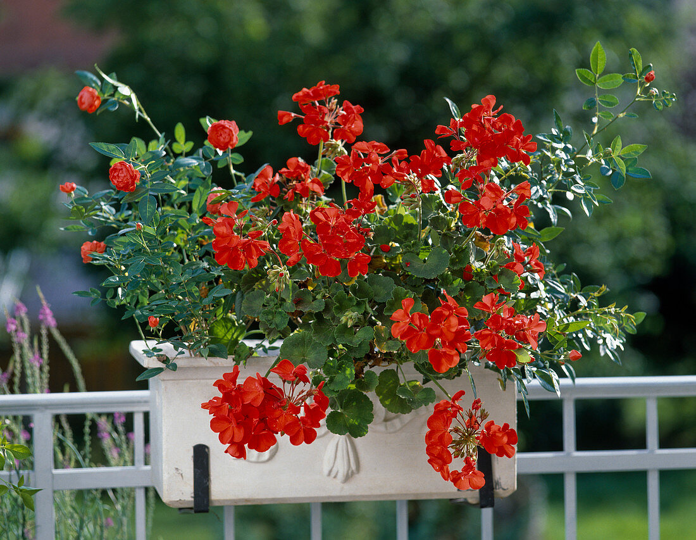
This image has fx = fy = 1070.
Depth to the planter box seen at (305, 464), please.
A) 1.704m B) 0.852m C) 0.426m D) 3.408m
A

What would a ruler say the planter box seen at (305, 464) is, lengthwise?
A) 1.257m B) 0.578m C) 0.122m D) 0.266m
B

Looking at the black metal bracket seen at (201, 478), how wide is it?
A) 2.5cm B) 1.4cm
A

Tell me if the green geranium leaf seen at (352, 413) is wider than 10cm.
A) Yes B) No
B

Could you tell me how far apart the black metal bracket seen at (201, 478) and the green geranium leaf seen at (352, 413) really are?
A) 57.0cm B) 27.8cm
B

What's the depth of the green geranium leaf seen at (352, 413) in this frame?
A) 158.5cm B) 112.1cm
A

